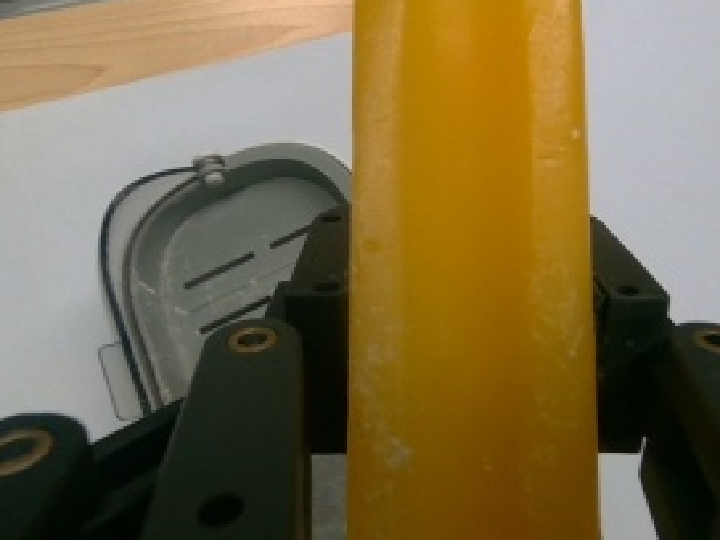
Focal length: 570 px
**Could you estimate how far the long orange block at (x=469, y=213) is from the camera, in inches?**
2.9 in

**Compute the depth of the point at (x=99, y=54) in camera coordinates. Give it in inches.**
10.6 in

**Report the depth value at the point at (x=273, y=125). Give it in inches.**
9.7 in

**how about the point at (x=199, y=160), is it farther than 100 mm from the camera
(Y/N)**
Y

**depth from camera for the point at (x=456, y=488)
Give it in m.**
0.069 m

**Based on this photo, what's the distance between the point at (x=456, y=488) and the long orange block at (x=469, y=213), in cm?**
3.5 cm

